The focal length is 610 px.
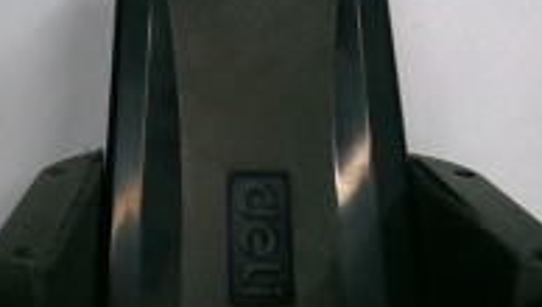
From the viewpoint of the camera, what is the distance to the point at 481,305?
0.242 feet

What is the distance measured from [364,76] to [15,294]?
0.184 feet

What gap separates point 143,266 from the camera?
8.1cm

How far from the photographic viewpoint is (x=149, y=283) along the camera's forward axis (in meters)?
0.080

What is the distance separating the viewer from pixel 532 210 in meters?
0.137

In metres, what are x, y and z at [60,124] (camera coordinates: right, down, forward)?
(-0.047, -0.006, 0.129)

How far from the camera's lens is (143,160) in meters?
0.084

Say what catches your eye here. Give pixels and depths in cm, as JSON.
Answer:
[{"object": "black eraser block", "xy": [252, 216], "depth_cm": 8.3}]

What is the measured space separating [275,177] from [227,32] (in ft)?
0.074

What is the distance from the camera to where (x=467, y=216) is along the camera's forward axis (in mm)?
77

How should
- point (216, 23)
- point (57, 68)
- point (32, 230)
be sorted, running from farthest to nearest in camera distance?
point (57, 68)
point (216, 23)
point (32, 230)

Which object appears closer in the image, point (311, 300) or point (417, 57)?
point (311, 300)

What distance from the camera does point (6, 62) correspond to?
13.1 cm

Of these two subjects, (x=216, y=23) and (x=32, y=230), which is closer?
(x=32, y=230)

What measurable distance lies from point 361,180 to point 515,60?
77mm

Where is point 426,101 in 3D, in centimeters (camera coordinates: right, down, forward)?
(3.4, -1.2, 14.1)

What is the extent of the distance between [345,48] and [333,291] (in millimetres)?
35

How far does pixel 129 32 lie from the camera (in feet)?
0.286
